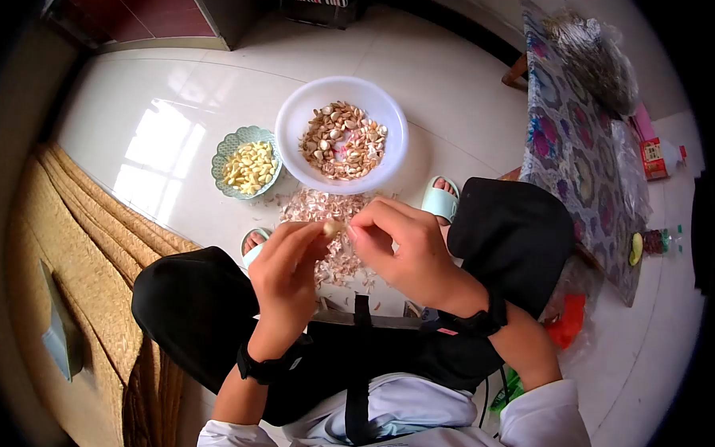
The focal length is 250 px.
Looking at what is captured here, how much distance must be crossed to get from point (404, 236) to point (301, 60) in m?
0.757

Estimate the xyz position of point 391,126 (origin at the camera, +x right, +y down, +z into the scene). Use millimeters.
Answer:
(98, -268, 634)

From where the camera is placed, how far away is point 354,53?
0.689 metres

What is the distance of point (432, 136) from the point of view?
0.693 metres

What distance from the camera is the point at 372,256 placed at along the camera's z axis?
0.615ft

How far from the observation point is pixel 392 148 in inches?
24.97

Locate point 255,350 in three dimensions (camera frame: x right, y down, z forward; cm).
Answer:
(-9.9, 12.5, 20.2)

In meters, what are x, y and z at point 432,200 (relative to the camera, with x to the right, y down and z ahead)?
(0.204, -0.062, 0.638)

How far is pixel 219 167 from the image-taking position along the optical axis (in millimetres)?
599

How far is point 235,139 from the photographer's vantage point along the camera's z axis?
613 millimetres

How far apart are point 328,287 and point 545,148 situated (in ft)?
2.004

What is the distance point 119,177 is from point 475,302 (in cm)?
286.4

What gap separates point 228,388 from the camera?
0.650 feet

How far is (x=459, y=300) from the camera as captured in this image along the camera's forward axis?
189mm

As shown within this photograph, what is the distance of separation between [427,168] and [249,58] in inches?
27.91

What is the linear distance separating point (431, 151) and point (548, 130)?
0.390 metres

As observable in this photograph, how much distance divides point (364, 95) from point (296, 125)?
21.1 centimetres

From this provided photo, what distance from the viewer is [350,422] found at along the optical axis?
0.811 feet
